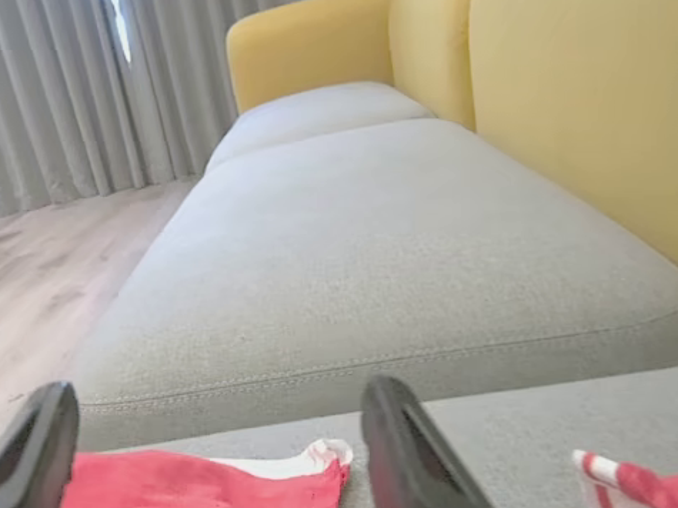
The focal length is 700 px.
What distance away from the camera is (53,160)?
3589 millimetres

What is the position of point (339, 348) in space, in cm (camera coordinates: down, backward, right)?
(7.4, -55.2, -0.1)

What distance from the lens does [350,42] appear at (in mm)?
2668

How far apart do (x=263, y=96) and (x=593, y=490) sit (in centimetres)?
263.7

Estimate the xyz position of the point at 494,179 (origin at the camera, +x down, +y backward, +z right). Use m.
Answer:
(-0.086, -0.904, 0.180)

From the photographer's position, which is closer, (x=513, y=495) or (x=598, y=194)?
(x=513, y=495)

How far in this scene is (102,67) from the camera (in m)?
3.488

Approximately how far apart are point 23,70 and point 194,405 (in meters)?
3.444

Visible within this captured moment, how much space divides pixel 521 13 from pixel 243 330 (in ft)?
2.455

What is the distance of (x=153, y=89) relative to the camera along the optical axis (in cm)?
353.0

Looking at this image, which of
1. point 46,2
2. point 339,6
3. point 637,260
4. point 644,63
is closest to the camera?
point 637,260

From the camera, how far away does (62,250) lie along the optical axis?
101.41 inches

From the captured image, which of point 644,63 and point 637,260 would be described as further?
point 644,63

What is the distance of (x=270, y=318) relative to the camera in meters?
0.592

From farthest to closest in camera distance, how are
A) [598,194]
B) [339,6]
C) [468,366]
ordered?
[339,6] > [598,194] > [468,366]

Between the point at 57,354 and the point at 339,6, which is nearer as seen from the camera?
the point at 57,354

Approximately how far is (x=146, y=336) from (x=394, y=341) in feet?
0.727

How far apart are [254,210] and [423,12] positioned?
1.130 metres

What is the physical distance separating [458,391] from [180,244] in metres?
0.454

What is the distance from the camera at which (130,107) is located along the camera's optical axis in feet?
11.634

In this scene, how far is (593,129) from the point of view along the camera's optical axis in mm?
866

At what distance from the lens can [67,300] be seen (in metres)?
1.971

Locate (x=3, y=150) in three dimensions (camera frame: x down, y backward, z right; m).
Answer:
(-0.559, -3.555, -1.755)
